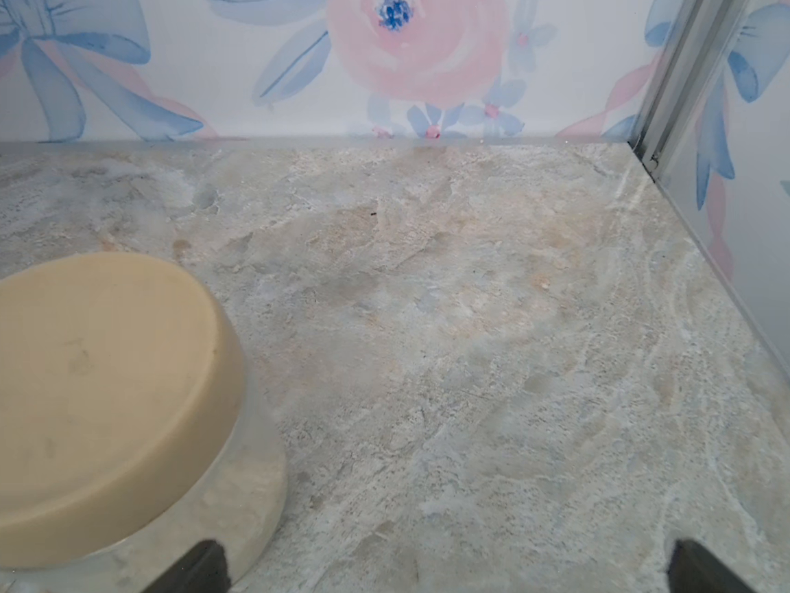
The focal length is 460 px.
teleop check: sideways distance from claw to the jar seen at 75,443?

left 9.2cm

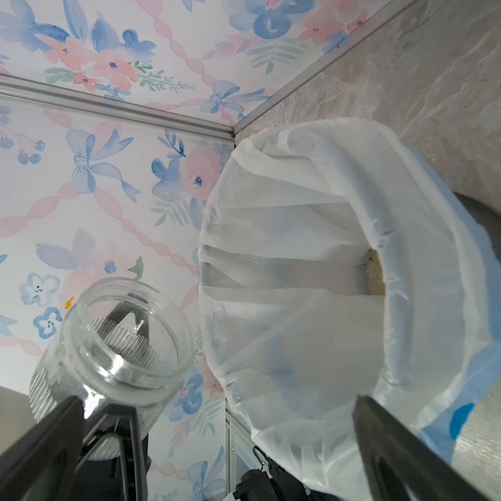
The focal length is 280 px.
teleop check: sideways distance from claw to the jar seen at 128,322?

left 5.9cm

